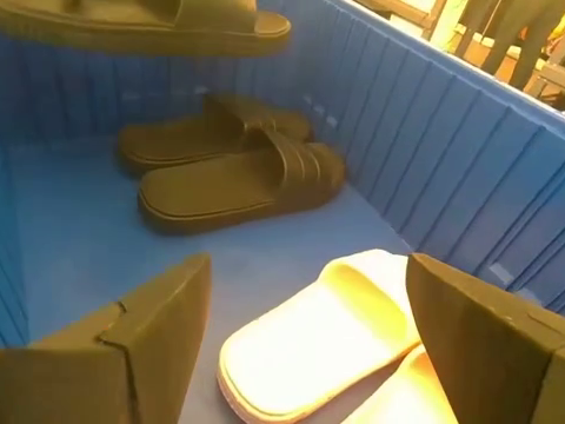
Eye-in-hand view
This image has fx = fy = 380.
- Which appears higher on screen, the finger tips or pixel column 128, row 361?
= the finger tips
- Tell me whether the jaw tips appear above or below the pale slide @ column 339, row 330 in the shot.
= above
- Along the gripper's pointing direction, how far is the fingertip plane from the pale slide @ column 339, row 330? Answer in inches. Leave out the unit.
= 6.6
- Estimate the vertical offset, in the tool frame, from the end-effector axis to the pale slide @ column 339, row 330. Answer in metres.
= down by 0.149
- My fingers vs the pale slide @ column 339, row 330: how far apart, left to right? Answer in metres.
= right by 0.042
